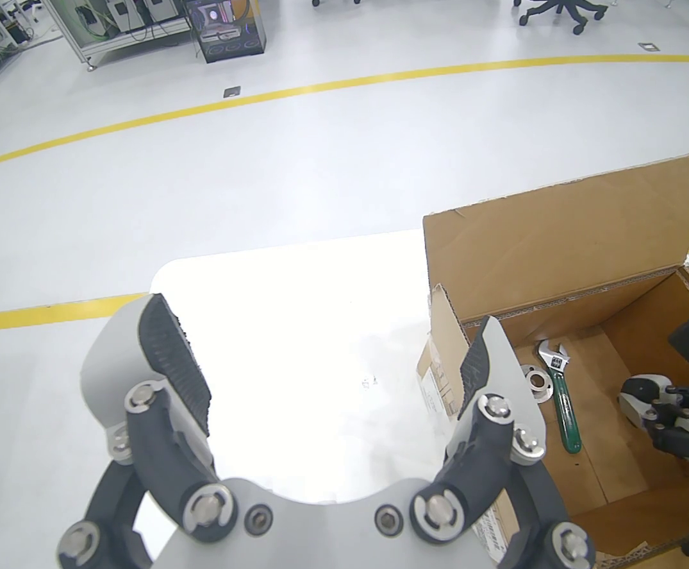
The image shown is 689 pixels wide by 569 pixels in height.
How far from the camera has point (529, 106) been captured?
1801 mm

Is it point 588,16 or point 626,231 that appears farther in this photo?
point 588,16

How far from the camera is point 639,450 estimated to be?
0.39 metres

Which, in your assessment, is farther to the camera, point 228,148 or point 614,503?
point 228,148

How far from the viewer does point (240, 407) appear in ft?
1.48

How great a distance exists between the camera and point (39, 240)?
150.0 centimetres

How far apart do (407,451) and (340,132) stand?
1.74m

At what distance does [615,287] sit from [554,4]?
3.21 meters

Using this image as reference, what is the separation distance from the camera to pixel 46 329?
1228 mm

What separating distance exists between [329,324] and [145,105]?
2446 millimetres

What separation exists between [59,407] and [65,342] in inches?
11.17

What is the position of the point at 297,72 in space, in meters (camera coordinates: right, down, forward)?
(-0.325, -1.450, 2.130)

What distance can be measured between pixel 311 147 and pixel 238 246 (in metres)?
0.72

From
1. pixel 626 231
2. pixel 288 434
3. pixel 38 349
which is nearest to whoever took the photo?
pixel 626 231

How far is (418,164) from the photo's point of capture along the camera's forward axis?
1594 millimetres

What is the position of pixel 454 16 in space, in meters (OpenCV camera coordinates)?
(0.873, -2.121, 2.470)

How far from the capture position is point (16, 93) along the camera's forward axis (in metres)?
2.42

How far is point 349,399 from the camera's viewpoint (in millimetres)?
449

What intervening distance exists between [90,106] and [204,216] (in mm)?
1682

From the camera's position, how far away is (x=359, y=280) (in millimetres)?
552

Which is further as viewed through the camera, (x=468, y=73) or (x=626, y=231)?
(x=468, y=73)

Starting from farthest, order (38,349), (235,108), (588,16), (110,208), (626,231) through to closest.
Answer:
1. (588,16)
2. (235,108)
3. (110,208)
4. (38,349)
5. (626,231)

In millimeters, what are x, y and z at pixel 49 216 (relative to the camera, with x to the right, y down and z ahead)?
(-1665, -391, 1584)
